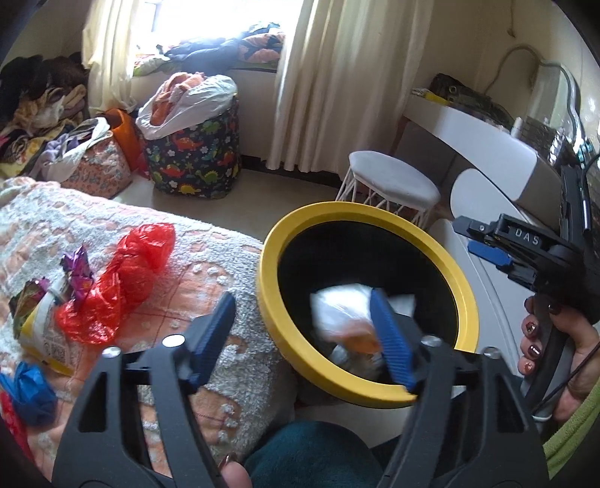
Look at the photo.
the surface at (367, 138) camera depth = 109.0 cm
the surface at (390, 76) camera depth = 86.1 cm
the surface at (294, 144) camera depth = 114.8 cm
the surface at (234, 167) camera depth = 116.8 cm
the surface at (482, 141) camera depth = 47.2 cm
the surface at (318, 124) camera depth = 109.2 cm
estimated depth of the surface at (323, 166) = 130.0 cm
